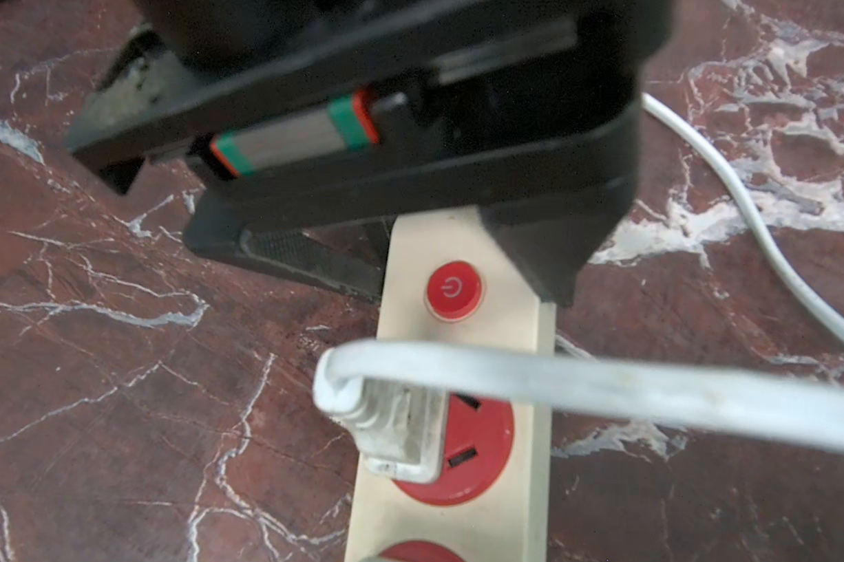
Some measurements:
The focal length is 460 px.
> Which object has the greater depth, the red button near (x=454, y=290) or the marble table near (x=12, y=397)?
marble table
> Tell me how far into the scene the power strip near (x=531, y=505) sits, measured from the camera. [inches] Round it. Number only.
4
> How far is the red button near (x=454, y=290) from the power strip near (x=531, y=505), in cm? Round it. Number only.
5
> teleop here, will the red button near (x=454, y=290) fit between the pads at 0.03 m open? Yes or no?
yes
